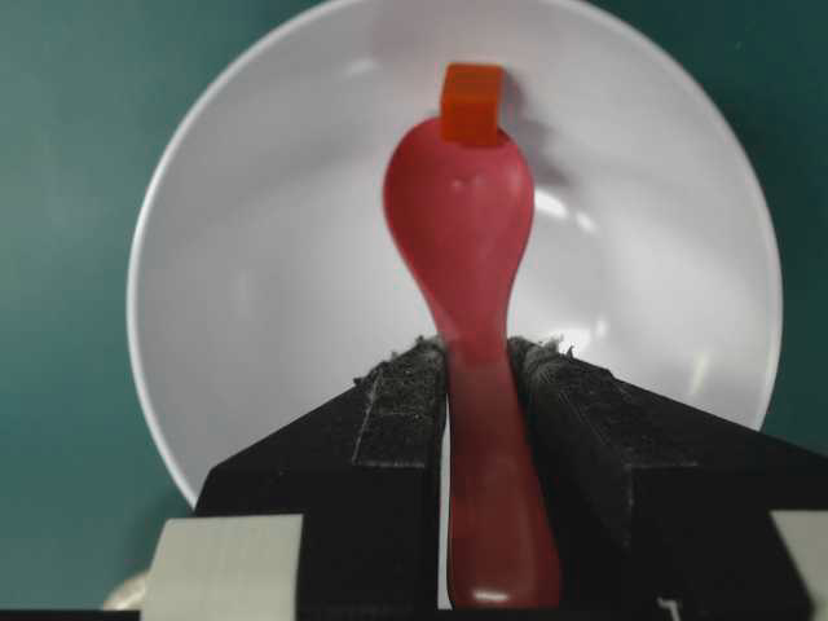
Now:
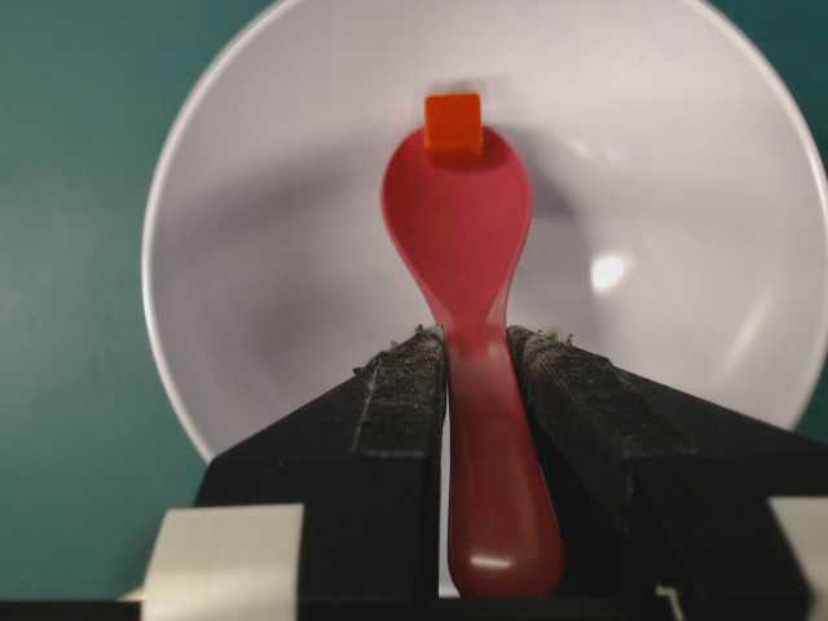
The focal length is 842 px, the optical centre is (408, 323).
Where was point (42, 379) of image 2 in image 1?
[50, 361]
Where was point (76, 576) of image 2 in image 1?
[95, 535]
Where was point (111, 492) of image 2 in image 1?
[121, 464]
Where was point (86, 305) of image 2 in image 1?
[85, 292]
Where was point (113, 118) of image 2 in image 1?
[97, 102]
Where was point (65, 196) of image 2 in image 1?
[56, 182]
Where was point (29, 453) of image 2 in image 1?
[44, 427]
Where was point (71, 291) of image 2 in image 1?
[70, 278]
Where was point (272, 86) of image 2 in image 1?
[248, 129]
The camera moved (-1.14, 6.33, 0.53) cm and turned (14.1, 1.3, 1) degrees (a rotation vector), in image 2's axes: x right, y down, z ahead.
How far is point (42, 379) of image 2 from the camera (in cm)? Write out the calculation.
In image 1: (50, 361)
Lens distortion: small
Without the rotation = (50, 361) rotated by (-14.1, -1.3, -1) degrees = (13, 584)
Disparity in y = 584 - 379 = 205 px
Pixels from centre = 584 - 323 = 261 px
Depth = (focal length * move down - pixels from centre * move ahead) / disparity = (842 * 6.33 - 261 * 0.53) / 205 = (5329.86 - 138.33) / 205 = 5191.53 / 205 = 25.3 cm
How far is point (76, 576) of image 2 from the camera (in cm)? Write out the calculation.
In image 1: (95, 535)
Lens distortion: small
Without the rotation = (95, 535) rotated by (-14.1, -1.3, -1) degrees = (46, 785)
Disparity in y = 785 - 576 = 209 px
Pixels from centre = 785 - 323 = 462 px
Depth = (focal length * move down - pixels from centre * move ahead) / disparity = (842 * 6.33 - 462 * 0.53) / 209 = (5329.86 - 244.86) / 209 = 5085 / 209 = 24.3 cm
